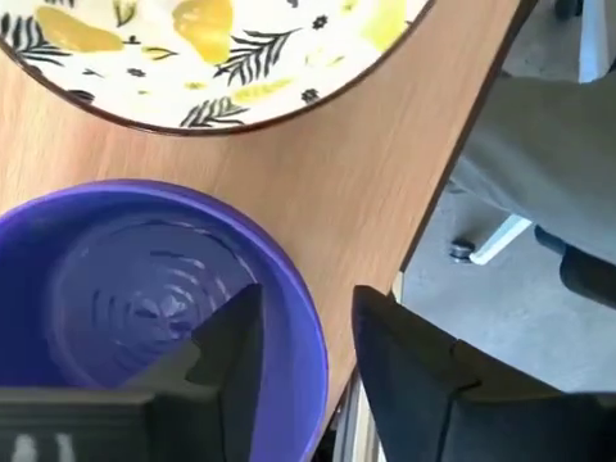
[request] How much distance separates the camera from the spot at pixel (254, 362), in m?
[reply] Approximately 0.09 meters.
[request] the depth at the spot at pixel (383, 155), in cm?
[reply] Approximately 17 centimeters.
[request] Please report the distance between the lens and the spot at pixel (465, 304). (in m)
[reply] Approximately 1.13 meters.
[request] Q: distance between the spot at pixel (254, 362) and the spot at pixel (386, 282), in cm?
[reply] Approximately 11 centimeters.
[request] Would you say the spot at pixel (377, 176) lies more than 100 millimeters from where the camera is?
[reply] Yes.
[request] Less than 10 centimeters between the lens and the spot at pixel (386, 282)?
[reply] No.
